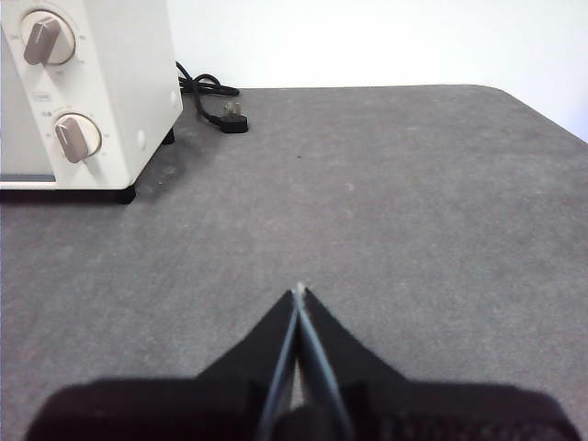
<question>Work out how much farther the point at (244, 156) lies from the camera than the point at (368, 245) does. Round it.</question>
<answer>6 in</answer>
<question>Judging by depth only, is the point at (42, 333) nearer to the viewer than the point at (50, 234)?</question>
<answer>yes</answer>
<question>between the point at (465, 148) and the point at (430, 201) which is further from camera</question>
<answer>the point at (465, 148)</answer>
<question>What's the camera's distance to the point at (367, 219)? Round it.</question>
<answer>15 in</answer>
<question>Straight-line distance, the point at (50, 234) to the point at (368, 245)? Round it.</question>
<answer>11 in</answer>
